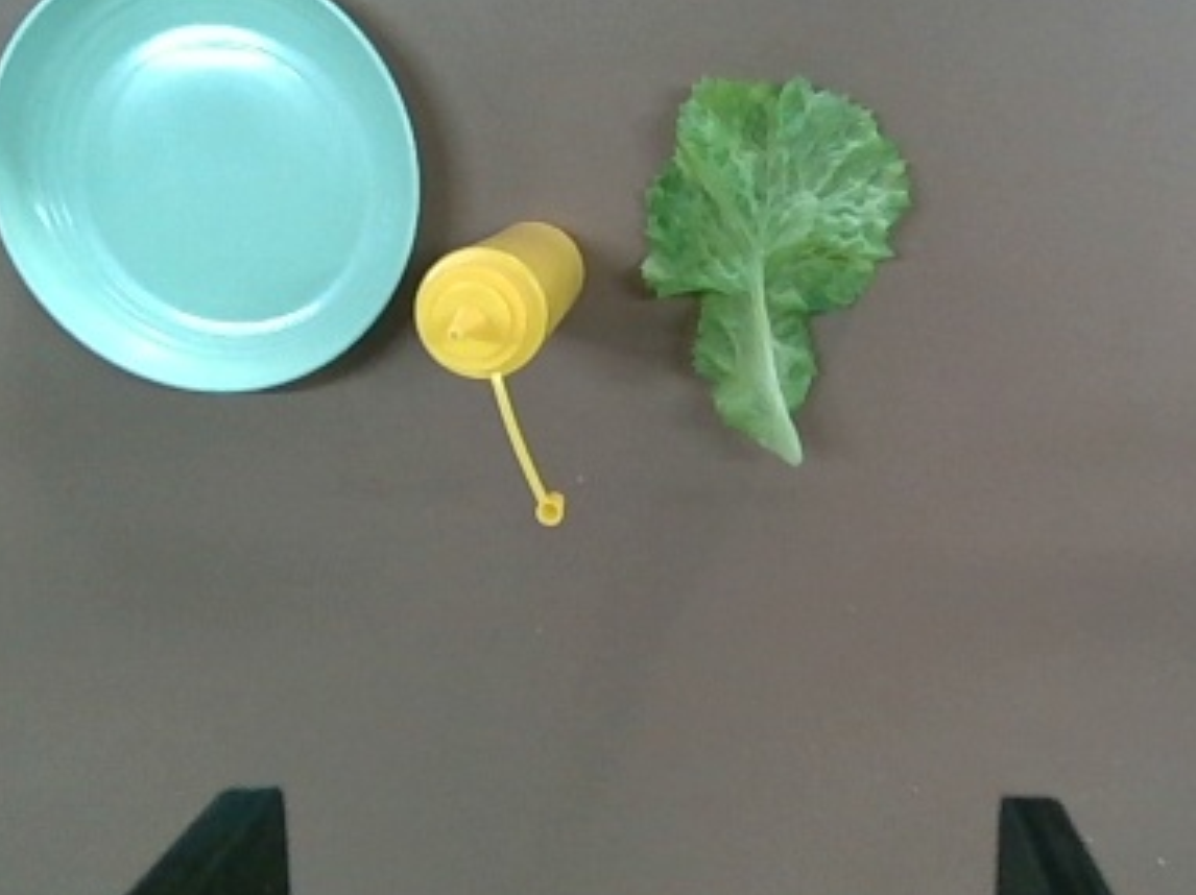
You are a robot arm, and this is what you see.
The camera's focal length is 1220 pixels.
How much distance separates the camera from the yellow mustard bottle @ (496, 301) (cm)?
42.3 cm
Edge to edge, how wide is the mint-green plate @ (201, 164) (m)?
0.200 m
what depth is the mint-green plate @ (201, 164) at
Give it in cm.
56.1 cm
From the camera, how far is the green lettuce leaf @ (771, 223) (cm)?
54.7 cm
